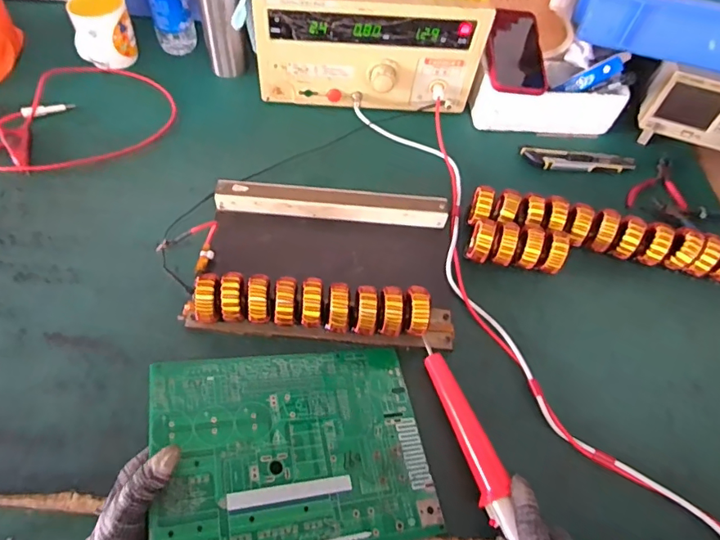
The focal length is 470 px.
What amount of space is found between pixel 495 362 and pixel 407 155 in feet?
1.02

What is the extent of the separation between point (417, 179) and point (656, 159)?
373 millimetres

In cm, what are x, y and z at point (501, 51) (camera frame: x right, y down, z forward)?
(30.2, -47.0, 103.1)

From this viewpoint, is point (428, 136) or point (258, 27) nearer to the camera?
point (258, 27)

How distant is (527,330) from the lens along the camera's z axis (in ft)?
1.86

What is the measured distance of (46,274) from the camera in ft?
1.73

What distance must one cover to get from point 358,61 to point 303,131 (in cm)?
12.5

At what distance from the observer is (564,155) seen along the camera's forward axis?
705 millimetres

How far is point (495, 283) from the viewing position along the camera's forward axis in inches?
23.51

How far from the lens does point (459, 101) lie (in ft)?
2.39

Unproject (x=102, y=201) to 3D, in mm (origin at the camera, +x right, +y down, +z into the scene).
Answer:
(-342, -91, 599)

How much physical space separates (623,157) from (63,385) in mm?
793

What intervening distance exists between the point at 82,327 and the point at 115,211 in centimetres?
16.8

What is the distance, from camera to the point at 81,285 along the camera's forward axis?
528 millimetres

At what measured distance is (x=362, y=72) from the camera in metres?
0.68

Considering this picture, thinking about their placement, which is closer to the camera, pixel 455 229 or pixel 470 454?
pixel 470 454

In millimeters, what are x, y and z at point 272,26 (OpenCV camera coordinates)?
(-118, -327, 622)

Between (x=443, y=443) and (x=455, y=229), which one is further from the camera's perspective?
(x=455, y=229)

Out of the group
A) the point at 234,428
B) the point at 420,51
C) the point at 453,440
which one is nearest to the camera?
the point at 234,428

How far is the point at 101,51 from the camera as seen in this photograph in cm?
70.1

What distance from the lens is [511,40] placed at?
3.326 ft

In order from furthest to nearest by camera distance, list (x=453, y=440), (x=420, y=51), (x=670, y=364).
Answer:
(x=420, y=51) > (x=670, y=364) > (x=453, y=440)
